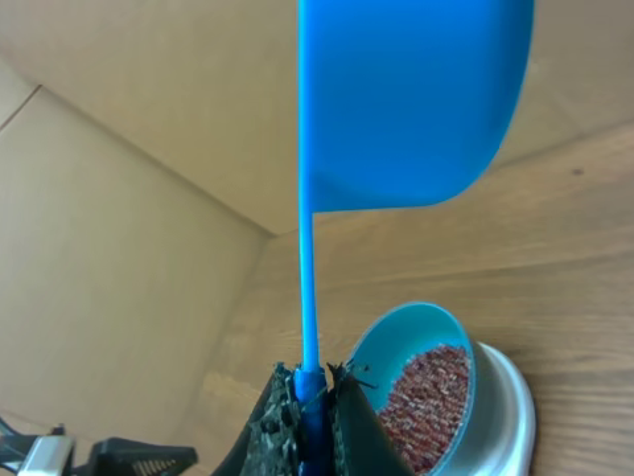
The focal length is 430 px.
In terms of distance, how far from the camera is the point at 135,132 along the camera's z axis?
37.16 inches

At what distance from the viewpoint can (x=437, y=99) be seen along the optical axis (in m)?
0.081

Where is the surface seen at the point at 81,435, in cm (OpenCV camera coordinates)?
(-51.1, 42.9, 93.5)

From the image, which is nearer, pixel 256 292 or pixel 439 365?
pixel 439 365

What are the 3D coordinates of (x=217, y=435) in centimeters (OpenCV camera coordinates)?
(-19.2, 38.2, 83.0)

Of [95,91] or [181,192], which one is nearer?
[95,91]

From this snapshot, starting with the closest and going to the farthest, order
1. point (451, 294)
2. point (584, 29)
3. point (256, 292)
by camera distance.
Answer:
point (584, 29), point (451, 294), point (256, 292)

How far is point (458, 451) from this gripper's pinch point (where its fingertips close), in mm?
265

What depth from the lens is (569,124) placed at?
0.468 meters

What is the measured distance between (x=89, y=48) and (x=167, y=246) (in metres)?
0.480

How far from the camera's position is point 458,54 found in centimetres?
7.8

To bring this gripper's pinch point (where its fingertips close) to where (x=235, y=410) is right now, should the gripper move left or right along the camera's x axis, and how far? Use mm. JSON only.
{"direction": "left", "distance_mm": 157}

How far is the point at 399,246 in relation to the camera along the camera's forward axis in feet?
2.168

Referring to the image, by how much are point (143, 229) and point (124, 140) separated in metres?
0.216

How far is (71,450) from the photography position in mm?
334

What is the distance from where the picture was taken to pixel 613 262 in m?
0.376

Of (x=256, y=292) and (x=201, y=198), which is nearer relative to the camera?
(x=256, y=292)

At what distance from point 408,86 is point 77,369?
1069mm

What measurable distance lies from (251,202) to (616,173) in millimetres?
753

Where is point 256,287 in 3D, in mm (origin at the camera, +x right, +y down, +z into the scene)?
(-148, 122, 1062)

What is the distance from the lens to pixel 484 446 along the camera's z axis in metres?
0.335

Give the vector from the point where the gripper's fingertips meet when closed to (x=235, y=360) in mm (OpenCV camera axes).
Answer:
(-179, 232, 844)

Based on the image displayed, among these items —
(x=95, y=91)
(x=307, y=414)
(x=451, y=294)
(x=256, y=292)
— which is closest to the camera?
(x=307, y=414)

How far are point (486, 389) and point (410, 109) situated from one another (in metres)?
0.324

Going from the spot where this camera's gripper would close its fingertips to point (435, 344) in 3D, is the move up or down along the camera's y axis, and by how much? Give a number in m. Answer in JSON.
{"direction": "down", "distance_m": 0.071}

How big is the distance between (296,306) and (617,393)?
582 mm

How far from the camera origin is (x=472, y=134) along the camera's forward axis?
8.5cm
